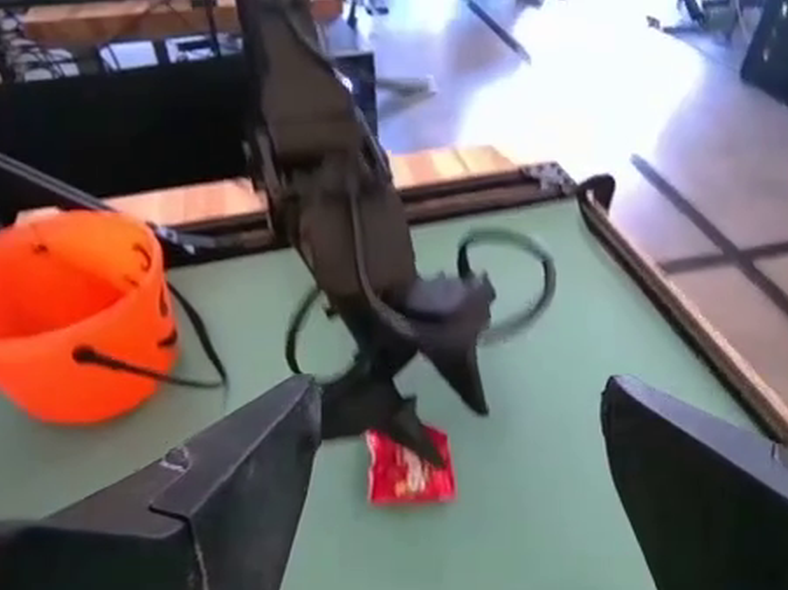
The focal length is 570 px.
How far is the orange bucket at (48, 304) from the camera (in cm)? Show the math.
Real size: about 19.6 cm
Edges: (32, 221), (71, 423)
Apparent size = sqrt((71 - 32)^2 + (423 - 221)^2) = 206 px
Distance = focal length * real size / apparent size = 570 * 19.6 / 206 = 54.2 cm
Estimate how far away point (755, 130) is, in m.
3.005
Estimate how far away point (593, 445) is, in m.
0.508
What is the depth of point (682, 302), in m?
0.628
